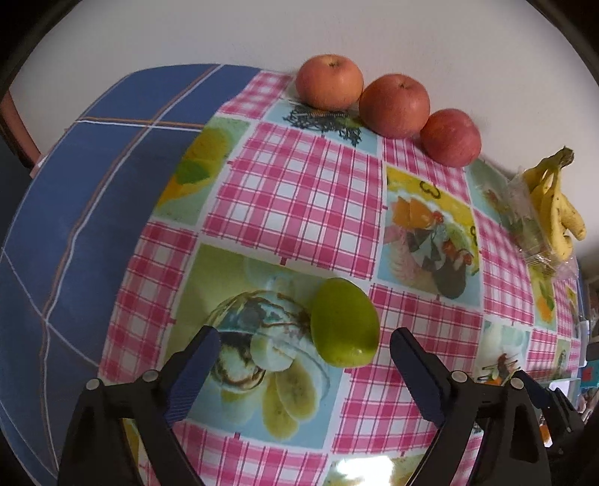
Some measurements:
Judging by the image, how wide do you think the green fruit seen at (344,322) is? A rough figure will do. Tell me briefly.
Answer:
The green fruit seen at (344,322) is approximately 38mm in width.
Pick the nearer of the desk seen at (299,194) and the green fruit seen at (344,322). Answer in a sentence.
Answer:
Measured from the camera, the closer of the desk seen at (299,194) and the green fruit seen at (344,322) is the green fruit.
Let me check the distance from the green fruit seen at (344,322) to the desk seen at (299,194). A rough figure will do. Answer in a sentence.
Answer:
The direct distance between the green fruit seen at (344,322) and the desk seen at (299,194) works out to 100mm.
